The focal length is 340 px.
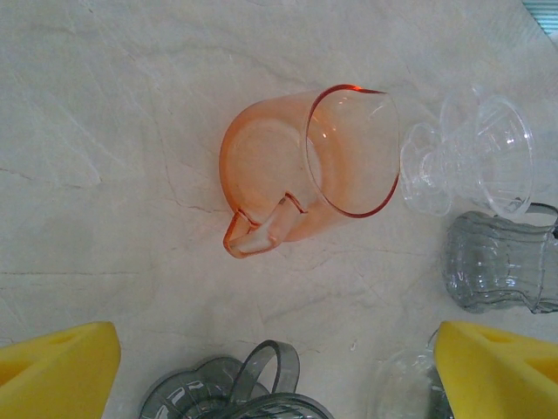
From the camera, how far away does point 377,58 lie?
13.19 inches

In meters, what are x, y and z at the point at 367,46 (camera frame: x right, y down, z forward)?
(0.090, -0.158, 0.328)

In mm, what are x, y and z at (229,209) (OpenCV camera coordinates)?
(-31, -1, 242)

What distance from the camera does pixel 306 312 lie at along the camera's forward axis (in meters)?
0.271

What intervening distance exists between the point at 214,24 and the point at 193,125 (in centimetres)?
7.8

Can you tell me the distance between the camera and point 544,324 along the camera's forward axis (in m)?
0.487

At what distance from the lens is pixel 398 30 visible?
0.355 meters

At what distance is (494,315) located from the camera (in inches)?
16.45

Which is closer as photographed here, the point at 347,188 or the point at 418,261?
the point at 347,188

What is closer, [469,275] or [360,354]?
[360,354]

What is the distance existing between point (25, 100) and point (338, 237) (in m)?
0.234

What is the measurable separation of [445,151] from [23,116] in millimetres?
310

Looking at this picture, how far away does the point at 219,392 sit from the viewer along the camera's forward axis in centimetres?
21.6

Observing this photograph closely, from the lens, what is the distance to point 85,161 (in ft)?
0.643

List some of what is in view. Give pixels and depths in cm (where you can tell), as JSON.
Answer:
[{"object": "clear stemmed glass", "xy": [489, 154]}, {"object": "orange jug", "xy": [288, 175], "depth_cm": 18.5}, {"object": "ribbed grey glass", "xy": [493, 261]}]

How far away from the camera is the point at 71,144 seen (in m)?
0.193

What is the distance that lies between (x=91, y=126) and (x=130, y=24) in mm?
72

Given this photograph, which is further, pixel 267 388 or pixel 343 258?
pixel 343 258
